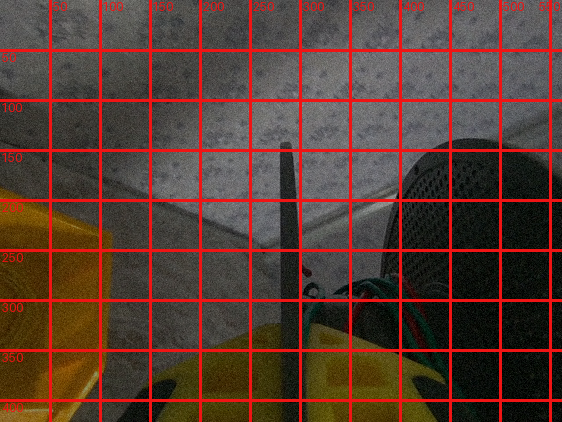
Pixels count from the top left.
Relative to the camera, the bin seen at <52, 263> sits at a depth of 376 millimetres.
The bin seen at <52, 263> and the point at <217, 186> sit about 297 millimetres from each other.
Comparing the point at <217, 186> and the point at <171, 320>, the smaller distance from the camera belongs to the point at <171, 320>.
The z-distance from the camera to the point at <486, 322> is 108 millimetres.
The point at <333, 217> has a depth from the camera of 853 millimetres.
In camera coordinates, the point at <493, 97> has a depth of 603 millimetres.
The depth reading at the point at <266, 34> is 381 millimetres.
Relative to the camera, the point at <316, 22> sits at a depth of 385 millimetres.
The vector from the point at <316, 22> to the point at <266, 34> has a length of 58 millimetres.
